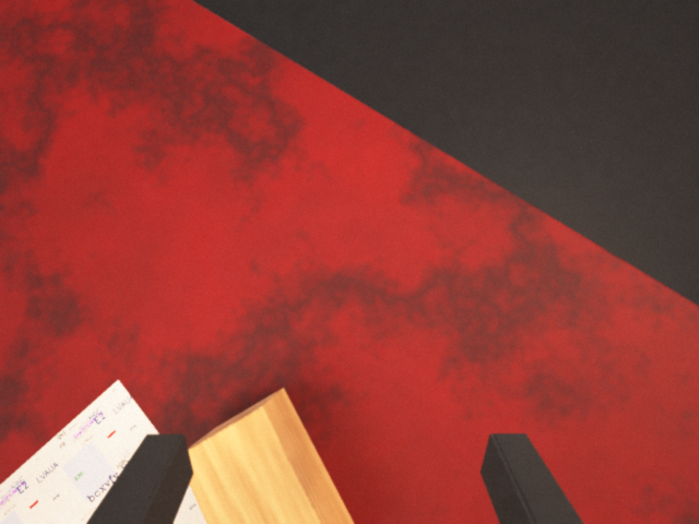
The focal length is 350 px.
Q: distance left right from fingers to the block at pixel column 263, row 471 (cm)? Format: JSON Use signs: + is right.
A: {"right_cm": -3.2}
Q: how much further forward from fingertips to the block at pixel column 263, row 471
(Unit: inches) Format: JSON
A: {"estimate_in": 1.2}
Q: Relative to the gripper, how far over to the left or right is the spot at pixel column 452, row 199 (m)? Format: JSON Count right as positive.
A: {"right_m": 0.065}
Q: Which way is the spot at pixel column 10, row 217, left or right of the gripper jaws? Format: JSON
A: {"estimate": "left"}
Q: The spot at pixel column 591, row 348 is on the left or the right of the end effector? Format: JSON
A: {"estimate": "right"}
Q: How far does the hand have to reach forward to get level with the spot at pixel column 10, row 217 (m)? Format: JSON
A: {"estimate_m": 0.139}
